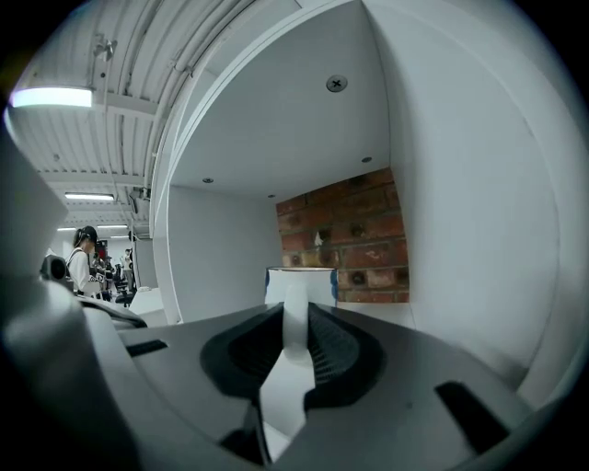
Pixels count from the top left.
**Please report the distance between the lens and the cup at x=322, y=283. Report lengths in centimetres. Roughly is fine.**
approx. 12cm

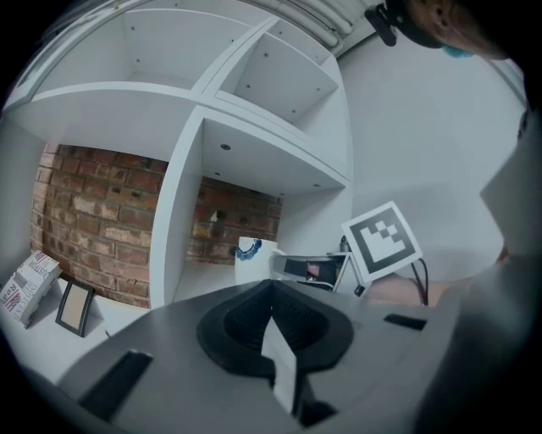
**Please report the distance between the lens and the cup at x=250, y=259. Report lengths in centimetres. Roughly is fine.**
approx. 19cm

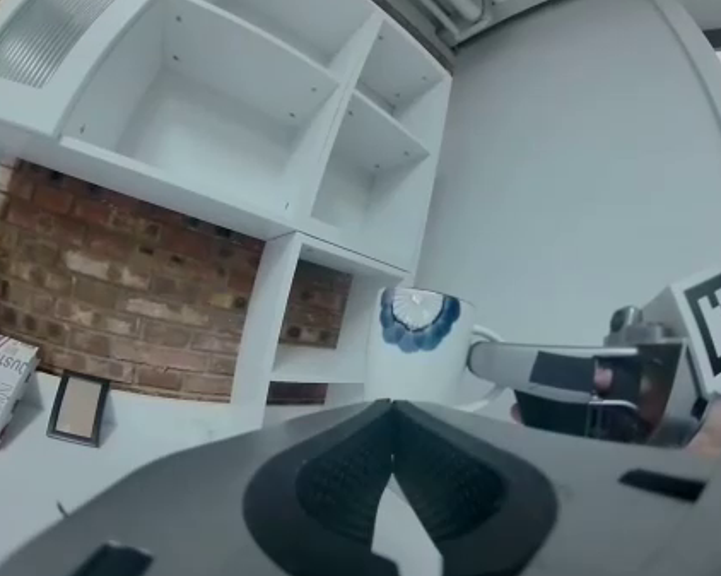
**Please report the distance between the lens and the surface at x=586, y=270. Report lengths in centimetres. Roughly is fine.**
approx. 56cm

